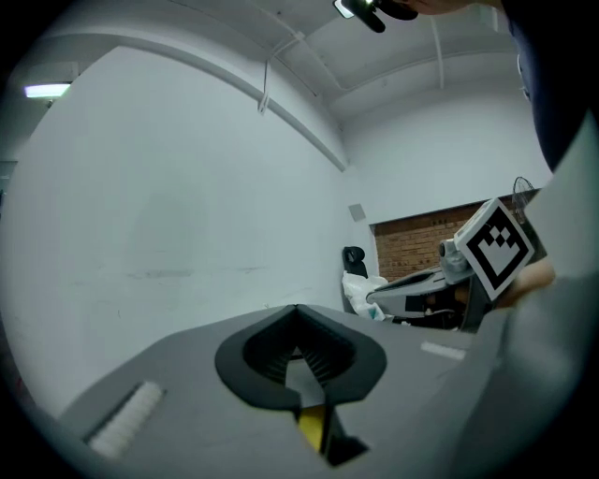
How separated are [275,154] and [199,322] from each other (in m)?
0.898

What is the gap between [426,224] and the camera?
51.94 inches

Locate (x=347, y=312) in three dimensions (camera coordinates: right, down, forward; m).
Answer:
(0.456, 0.695, 1.206)

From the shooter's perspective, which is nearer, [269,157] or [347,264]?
[269,157]

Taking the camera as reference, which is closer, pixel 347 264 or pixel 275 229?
pixel 275 229

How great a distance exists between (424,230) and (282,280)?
1.704 m

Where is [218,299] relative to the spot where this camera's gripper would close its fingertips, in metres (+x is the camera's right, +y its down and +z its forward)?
(-0.291, 0.163, 0.324)

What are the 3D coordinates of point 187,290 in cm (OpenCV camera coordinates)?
(-35.2, 16.5, 36.4)

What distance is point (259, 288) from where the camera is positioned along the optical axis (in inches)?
22.53

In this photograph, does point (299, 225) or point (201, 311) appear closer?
point (201, 311)

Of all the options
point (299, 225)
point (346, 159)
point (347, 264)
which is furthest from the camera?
point (346, 159)

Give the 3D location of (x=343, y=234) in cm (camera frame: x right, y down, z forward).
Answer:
(44.4, -4.0, 136.7)

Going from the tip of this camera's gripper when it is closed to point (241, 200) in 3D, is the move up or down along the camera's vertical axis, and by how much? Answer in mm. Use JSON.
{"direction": "up", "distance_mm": 215}

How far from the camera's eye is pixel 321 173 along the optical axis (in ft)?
3.959

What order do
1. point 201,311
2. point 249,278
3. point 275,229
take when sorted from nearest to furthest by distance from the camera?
point 201,311
point 249,278
point 275,229

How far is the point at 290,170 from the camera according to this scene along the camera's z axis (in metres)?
0.860

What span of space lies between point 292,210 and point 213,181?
44.9 centimetres

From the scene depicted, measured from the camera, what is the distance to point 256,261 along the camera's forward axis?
0.586 meters

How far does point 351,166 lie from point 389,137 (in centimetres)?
66.8

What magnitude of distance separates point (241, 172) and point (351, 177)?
1523mm

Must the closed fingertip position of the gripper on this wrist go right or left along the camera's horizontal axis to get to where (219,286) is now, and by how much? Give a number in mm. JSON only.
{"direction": "left", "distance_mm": 290}

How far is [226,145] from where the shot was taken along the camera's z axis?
53.2 centimetres

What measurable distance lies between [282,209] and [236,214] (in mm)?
274

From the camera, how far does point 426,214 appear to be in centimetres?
131.7

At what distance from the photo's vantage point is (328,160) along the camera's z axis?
1400 mm

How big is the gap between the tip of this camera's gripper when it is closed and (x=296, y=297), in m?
0.677

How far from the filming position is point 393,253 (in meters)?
1.555
